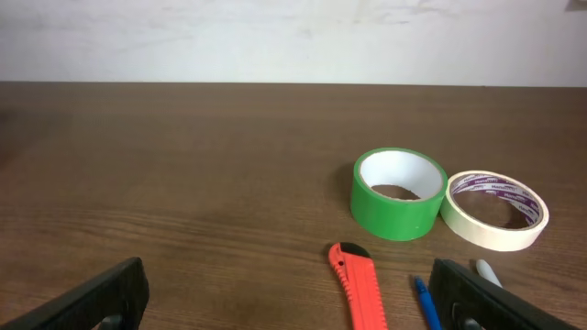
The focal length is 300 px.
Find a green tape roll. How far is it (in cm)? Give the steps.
Position in the image: (398, 219)
Endpoints: (352, 188), (442, 200)
Apparent size = sqrt((442 - 352)**2 + (200 - 188)**2) = 91 px
True size ~ 8.1 cm
Depth = focal length * true size / apparent size = 300 * 8.1 / 91 = 26.7 cm
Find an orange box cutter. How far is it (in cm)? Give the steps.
Position in the image: (349, 258)
Endpoints: (345, 292), (376, 281)
Apparent size = sqrt((376 - 345)**2 + (292 - 281)**2) = 33 px
True size ~ 2.7 cm
Depth = focal length * true size / apparent size = 300 * 2.7 / 33 = 24.5 cm
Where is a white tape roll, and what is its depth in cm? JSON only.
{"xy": [498, 238], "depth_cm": 26.8}
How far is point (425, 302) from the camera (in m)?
0.234
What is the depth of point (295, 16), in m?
0.540
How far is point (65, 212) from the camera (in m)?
0.348
